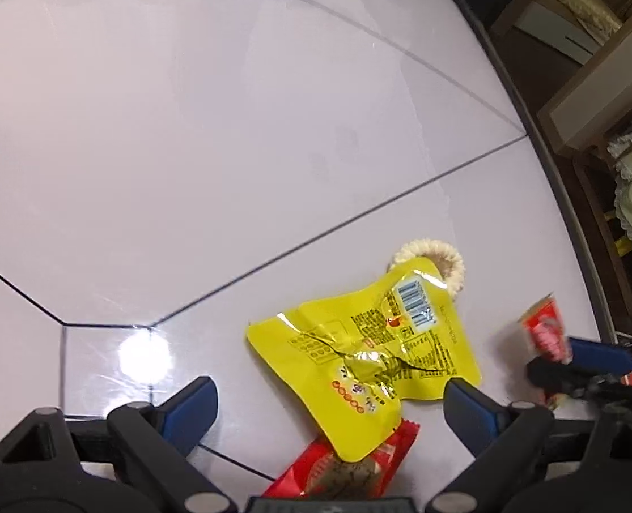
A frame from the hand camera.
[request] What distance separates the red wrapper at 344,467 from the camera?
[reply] approximately 0.171 metres
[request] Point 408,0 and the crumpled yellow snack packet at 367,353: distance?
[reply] approximately 0.448 metres
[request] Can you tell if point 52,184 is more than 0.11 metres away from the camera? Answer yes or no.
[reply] yes
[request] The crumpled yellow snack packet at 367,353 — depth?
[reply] approximately 0.202 metres
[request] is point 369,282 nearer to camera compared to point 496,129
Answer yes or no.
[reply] yes
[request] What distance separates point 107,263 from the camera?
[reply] approximately 0.196 metres
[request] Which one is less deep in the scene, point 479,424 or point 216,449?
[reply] point 479,424
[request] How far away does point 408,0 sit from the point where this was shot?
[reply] approximately 0.445 metres
